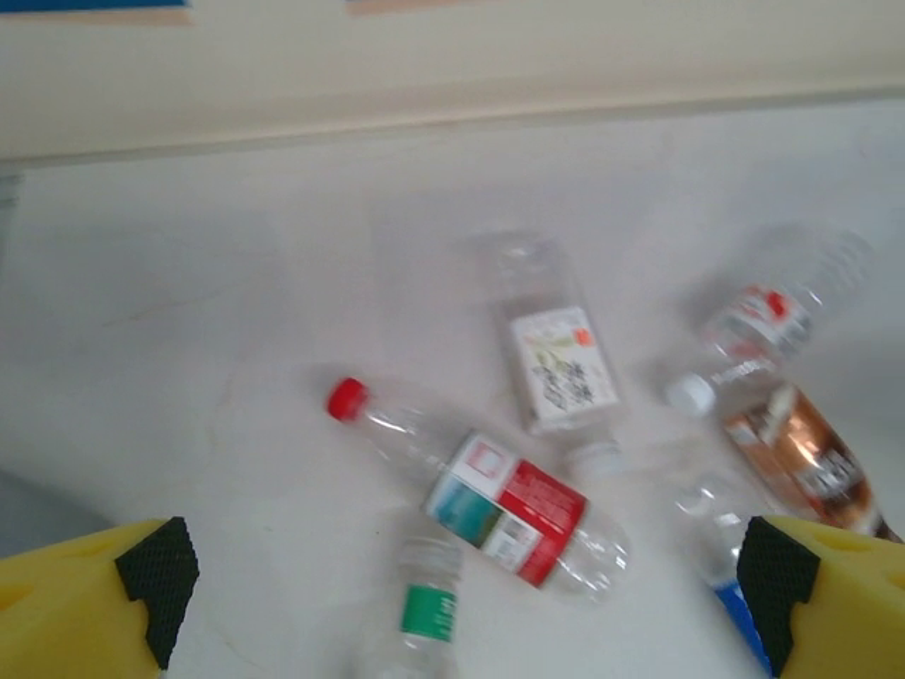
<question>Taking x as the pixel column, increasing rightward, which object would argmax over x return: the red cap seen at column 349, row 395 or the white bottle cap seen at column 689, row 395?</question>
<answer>The white bottle cap.</answer>
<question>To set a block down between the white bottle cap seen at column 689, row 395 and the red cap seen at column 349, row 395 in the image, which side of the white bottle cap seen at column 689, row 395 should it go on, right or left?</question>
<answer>Left.</answer>
